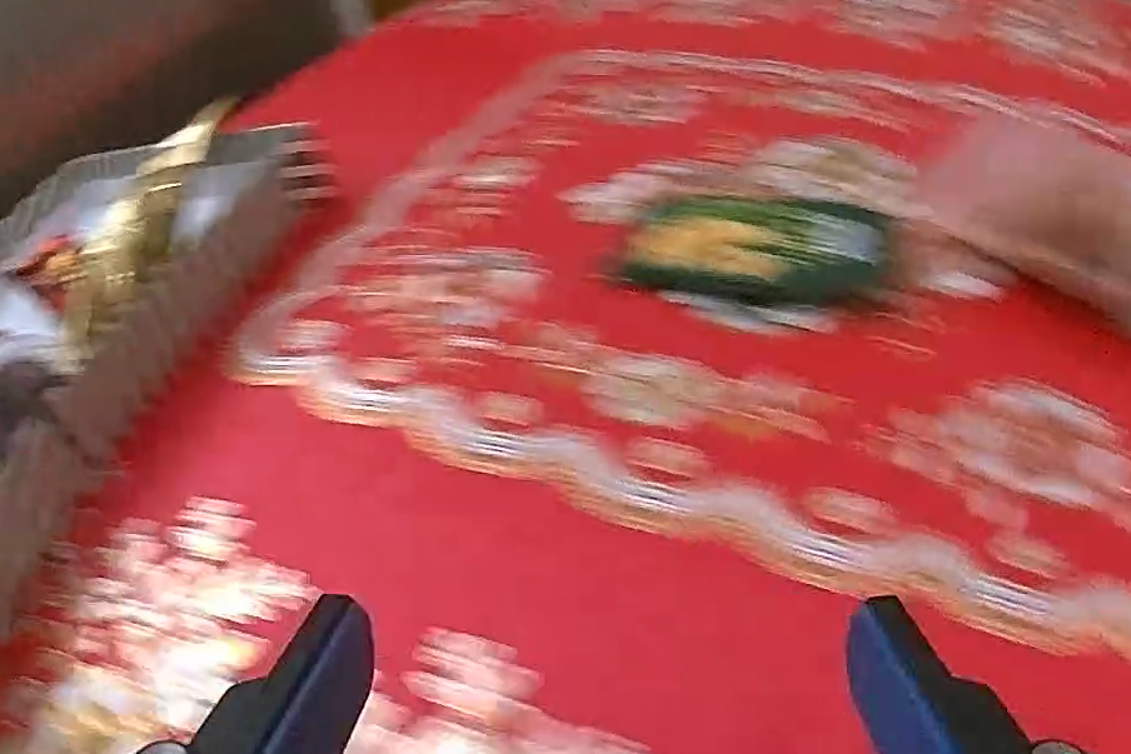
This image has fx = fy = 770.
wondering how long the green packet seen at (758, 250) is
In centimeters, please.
I'd put the green packet seen at (758, 250) at 9.1 cm.
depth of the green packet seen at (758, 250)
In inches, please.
That's 9.7 in.
